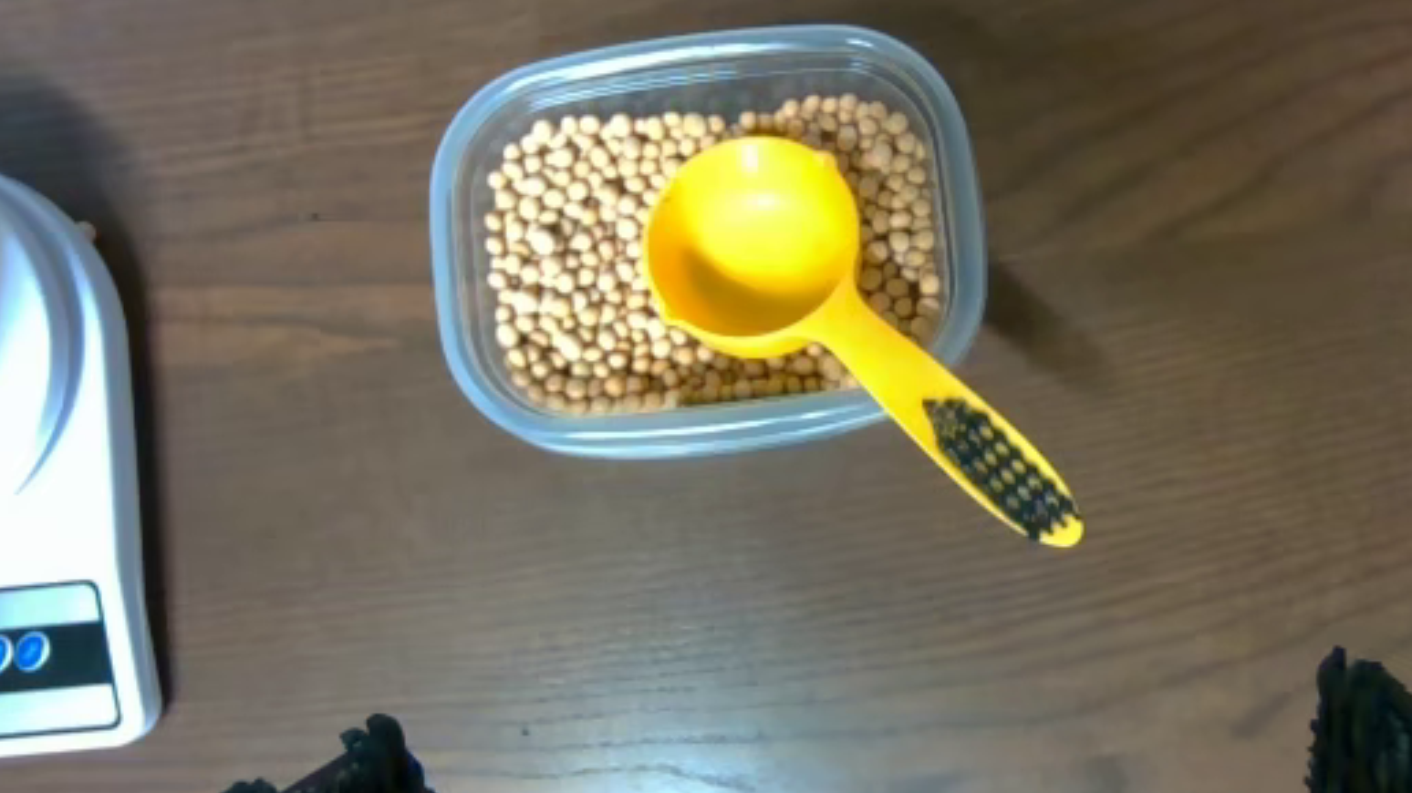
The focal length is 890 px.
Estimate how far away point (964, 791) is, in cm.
31.7
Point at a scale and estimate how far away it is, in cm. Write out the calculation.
Location: (64, 668)
Opposite edges: (65, 220), (65, 750)
Apparent span = 750 - 220 = 530 px
Actual span ≈ 19.4 cm
Depth = focal length · actual span / apparent span = 890 · 19.4 / 530 = 32.6 cm
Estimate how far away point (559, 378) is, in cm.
27.2
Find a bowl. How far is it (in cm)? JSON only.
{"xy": [726, 75], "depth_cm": 26.5}
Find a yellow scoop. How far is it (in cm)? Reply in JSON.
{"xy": [751, 233], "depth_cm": 26.8}
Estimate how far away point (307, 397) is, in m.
0.335
